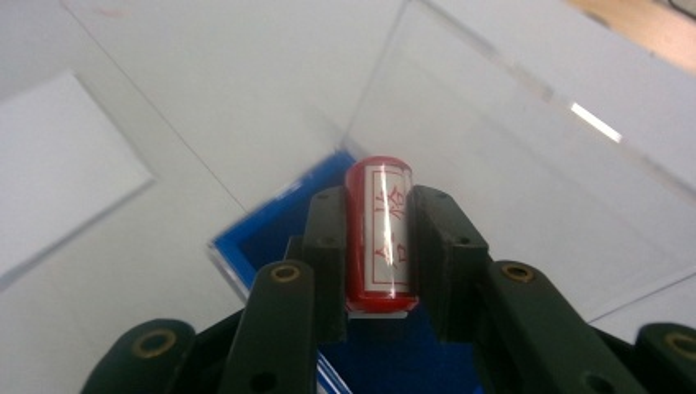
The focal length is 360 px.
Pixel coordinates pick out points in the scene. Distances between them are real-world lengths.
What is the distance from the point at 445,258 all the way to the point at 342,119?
0.16 metres

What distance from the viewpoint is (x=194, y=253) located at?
0.597 ft

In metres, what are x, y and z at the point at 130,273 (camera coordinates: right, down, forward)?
(-0.108, 0.038, 0.176)

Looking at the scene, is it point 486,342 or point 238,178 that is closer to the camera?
point 486,342

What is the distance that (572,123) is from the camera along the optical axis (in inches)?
9.12

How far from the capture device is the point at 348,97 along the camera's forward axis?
0.761 ft

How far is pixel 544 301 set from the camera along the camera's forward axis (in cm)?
6.2

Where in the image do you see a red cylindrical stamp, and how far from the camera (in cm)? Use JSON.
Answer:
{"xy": [378, 238], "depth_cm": 9.0}

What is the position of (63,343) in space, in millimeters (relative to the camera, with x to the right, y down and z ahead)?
(-129, 67, 161)

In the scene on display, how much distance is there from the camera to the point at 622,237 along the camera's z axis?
0.20 metres

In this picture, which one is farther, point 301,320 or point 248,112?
point 248,112

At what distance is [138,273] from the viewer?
17.6 centimetres

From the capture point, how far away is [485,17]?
27.5cm

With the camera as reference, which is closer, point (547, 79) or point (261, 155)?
point (261, 155)

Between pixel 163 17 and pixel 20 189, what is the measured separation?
0.491 ft

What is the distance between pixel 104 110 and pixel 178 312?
0.14m

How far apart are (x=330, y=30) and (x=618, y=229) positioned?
224mm

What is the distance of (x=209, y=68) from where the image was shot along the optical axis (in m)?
0.24
